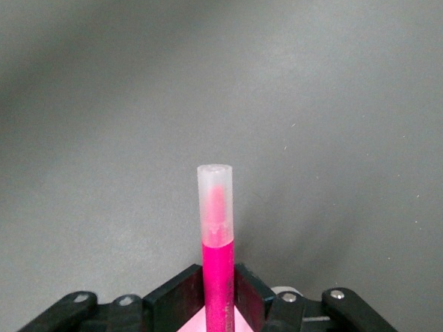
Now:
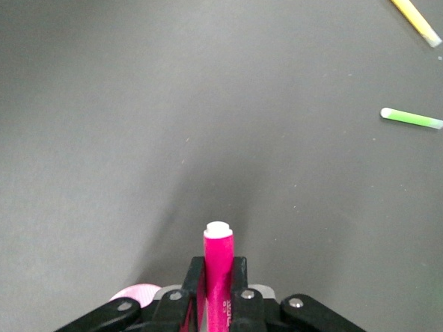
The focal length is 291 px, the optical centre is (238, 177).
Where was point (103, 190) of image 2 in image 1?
[203, 162]
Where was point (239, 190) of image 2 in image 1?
[350, 189]
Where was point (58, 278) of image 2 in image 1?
[144, 244]
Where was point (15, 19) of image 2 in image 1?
[157, 6]
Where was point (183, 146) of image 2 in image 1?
[291, 131]
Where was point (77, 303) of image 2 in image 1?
[157, 276]
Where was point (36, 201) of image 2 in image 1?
[140, 162]
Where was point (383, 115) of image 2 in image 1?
out of view
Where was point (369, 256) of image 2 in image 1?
out of view
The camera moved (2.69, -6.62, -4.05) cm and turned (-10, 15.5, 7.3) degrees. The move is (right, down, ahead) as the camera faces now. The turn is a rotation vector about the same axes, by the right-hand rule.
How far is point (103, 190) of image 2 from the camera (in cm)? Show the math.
Same point in image 1: (203, 162)
Lens distortion: small
With the camera's turn undone = (203, 162) rotated by (10, -15.5, -7.3) degrees = (111, 117)
Shift in y = 117 − 190 = -73 px
Pixels from centre = 117 − 177 = -60 px
Depth = (focal length × move down − pixels from centre × move ahead) ÷ shift = (291 × (-6.62) − (-60) × (-4.05)) ÷ (-73) = (-1926.42 − 243) ÷ (-73) = -2169.42 ÷ (-73) = 29.7 cm
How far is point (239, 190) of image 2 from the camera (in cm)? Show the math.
Same point in image 1: (350, 189)
Lens distortion: small
With the camera's turn undone = (350, 189) rotated by (10, -15.5, -7.3) degrees = (264, 130)
Shift in y = 130 − 190 = -60 px
Pixels from centre = 130 − 177 = -47 px
Depth = (focal length × move down − pixels from centre × move ahead) ÷ shift = (291 × (-6.62) − (-47) × (-4.05)) ÷ (-60) = (-1926.42 − 190.35) ÷ (-60) = -2116.77 ÷ (-60) = 35.3 cm
